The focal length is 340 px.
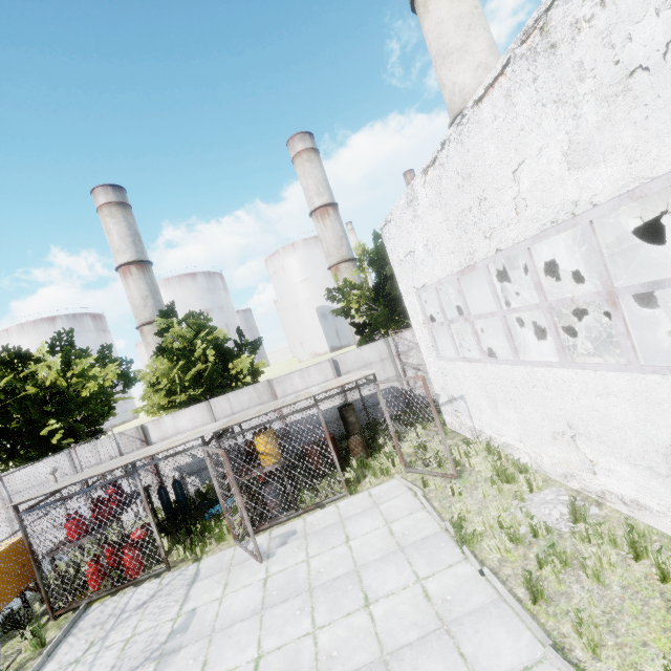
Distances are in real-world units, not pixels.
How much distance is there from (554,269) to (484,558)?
11.6 m

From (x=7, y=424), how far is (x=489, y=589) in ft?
71.0

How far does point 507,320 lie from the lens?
748 centimetres

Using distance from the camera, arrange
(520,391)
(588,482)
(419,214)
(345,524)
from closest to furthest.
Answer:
(588,482) → (520,391) → (345,524) → (419,214)

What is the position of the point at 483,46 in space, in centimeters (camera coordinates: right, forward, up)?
(628, 1420, 1222)

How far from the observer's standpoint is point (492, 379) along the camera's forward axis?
28.4ft

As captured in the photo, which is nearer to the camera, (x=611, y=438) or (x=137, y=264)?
(x=611, y=438)

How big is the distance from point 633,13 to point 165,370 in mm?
17169

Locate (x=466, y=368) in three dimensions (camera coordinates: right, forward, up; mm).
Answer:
(3815, 9805, -965)

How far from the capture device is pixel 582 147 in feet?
15.1

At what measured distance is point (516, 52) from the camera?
16.7 feet

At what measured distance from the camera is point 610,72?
4016 mm

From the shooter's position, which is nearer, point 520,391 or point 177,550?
point 520,391

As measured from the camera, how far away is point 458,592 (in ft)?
18.1

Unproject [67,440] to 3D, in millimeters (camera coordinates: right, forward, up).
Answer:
(-13960, 17484, -5491)

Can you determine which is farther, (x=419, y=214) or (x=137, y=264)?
(x=137, y=264)

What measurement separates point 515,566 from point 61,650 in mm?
9850

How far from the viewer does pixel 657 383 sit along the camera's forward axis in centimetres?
468

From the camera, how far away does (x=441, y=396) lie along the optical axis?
12.2 meters

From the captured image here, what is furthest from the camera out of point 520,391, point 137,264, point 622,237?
point 137,264

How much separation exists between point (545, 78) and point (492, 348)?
31.5 feet

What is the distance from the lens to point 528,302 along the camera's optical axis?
13188 millimetres

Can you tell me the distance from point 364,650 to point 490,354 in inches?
407
